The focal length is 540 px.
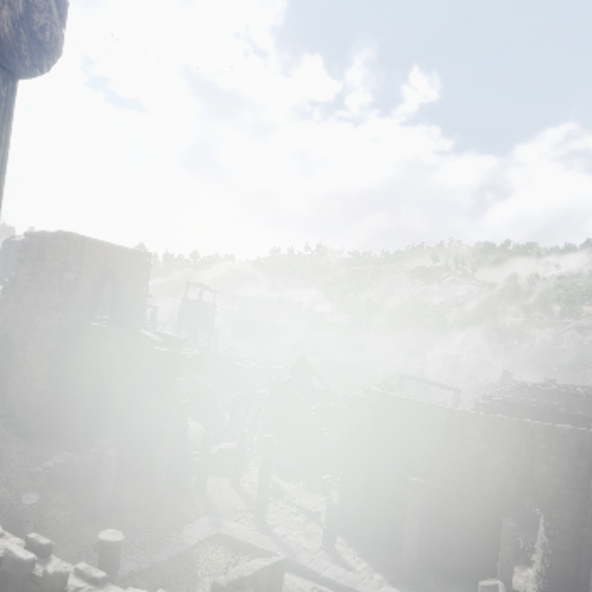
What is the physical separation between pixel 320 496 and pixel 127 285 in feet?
54.2

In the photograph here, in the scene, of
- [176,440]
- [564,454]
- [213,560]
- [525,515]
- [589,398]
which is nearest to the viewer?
[213,560]

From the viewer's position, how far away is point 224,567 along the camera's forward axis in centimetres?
2032

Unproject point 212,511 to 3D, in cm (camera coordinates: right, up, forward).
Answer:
(-399, -989, 2529)

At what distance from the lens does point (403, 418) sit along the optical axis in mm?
26335

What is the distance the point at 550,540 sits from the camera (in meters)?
23.3

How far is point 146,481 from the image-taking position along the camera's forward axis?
2611 centimetres

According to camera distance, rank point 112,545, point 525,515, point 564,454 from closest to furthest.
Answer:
point 112,545, point 564,454, point 525,515

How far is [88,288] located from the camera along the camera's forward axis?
28.6m

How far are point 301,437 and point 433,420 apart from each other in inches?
585

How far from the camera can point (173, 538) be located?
71.4ft

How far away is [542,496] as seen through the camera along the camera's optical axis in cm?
2370

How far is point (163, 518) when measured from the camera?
23.2 m

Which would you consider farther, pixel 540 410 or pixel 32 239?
pixel 540 410

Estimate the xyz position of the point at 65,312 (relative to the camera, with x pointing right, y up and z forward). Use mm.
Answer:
(-12180, -806, 27427)

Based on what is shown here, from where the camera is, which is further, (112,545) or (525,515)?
(525,515)

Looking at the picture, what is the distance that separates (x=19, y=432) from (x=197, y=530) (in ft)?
36.1

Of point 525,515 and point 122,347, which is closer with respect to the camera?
point 122,347

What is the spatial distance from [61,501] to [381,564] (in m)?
13.5

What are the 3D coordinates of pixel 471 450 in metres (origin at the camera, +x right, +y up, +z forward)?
(7.54, -6.73, 25.04)

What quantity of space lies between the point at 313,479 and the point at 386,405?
37.7 feet

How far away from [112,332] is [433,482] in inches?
657

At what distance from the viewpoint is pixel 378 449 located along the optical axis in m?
26.6
